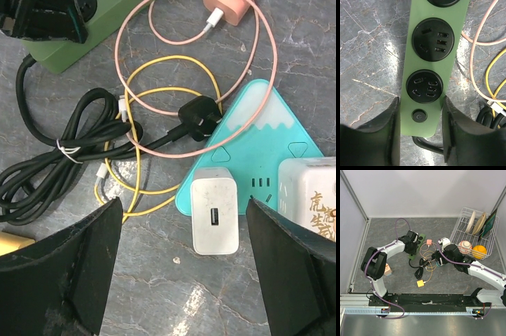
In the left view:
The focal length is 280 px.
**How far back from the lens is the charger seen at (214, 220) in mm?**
about 186 mm

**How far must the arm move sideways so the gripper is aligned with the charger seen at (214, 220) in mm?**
right: 20 mm

